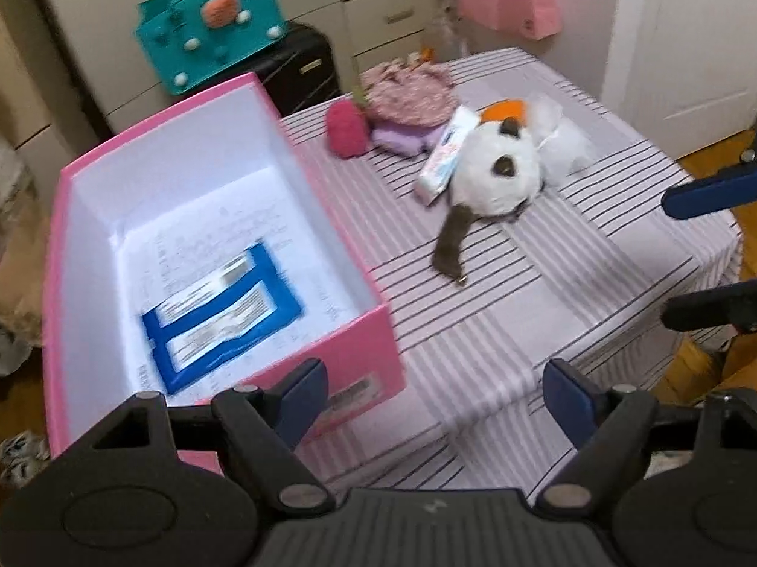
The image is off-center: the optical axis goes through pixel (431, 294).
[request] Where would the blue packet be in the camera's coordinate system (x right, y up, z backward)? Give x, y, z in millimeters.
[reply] (-156, -45, -310)
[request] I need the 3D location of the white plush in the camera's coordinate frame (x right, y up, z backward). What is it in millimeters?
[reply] (52, 68, -332)
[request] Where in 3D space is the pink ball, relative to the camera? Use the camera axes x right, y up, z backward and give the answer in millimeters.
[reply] (-79, 125, -409)
